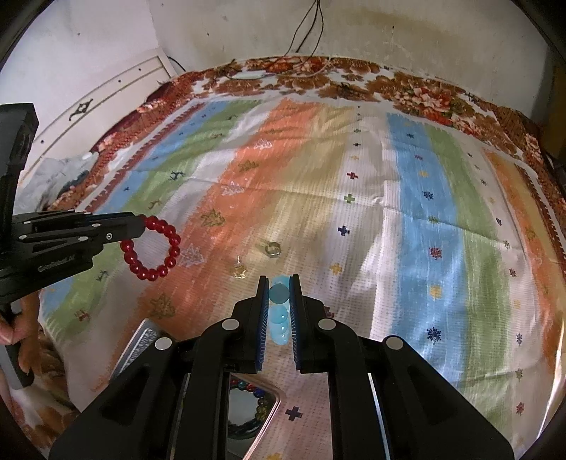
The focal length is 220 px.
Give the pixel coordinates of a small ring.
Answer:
(271, 248)

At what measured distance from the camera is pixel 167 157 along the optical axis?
449 mm

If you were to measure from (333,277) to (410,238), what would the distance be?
0.127 meters

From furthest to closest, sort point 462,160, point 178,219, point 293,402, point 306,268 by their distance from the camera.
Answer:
point 462,160, point 178,219, point 306,268, point 293,402

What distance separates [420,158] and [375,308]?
34.2 centimetres

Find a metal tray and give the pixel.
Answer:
(268,414)

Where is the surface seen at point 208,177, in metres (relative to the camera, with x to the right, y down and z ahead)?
(-0.138, -0.102, 0.383)

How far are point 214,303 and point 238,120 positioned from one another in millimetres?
469

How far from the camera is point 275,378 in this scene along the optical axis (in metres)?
0.183

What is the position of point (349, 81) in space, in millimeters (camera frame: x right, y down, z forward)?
(245, -551, 631)

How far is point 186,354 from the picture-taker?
6.6 centimetres

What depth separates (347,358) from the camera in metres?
0.060

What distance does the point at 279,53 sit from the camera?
2.485ft

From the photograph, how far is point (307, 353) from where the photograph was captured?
0.068m

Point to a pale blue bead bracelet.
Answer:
(278, 311)

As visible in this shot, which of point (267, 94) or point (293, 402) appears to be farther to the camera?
point (267, 94)

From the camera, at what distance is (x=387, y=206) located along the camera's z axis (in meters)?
0.299

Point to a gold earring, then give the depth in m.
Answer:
[240, 270], 0.264 m

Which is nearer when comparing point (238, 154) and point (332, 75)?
point (238, 154)

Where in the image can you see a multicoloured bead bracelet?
(260, 398)

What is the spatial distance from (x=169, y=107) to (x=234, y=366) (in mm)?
926

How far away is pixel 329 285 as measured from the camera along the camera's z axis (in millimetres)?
246
